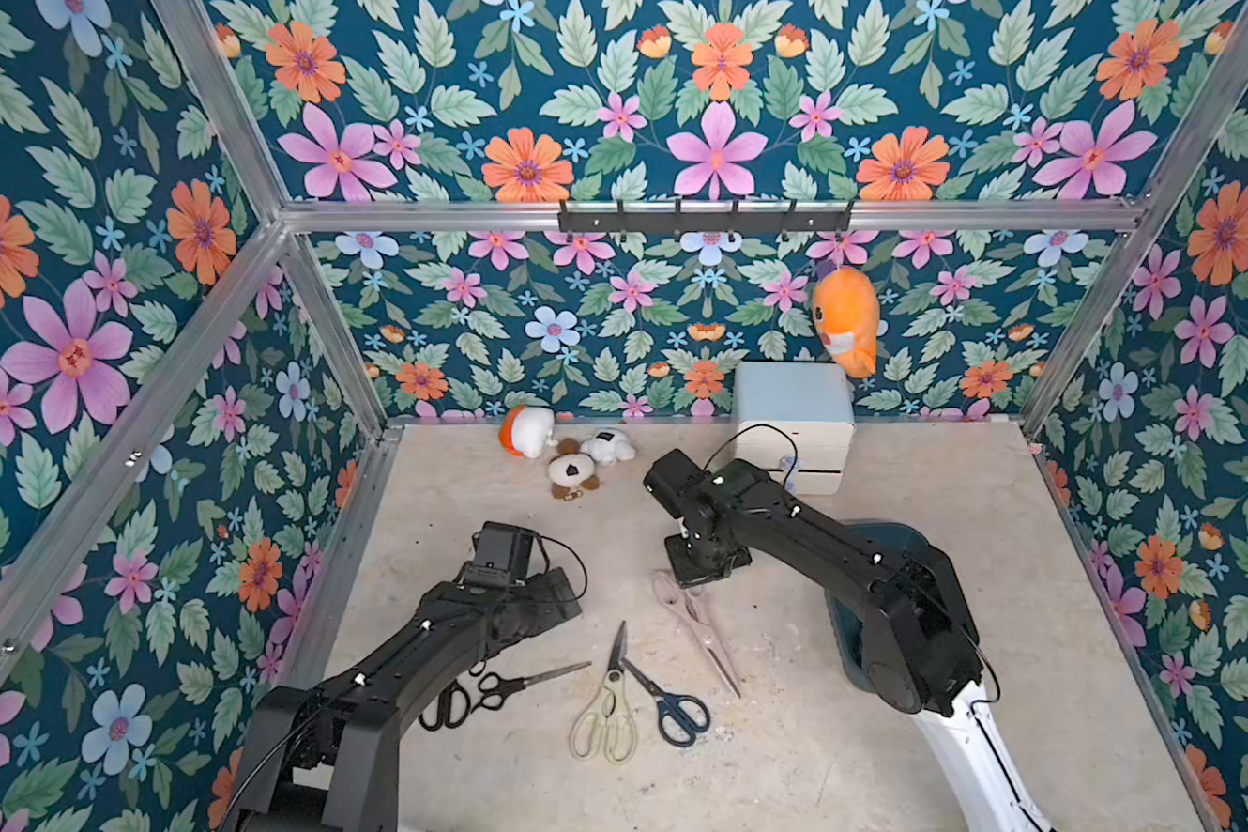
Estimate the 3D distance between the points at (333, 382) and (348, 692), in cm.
80.6
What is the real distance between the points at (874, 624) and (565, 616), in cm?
39.8
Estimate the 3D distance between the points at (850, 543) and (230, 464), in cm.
78.3
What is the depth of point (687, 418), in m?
1.267
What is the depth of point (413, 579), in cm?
103.4
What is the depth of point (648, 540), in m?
1.078
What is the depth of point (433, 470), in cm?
116.4
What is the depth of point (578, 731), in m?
0.880
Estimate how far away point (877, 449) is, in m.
1.194
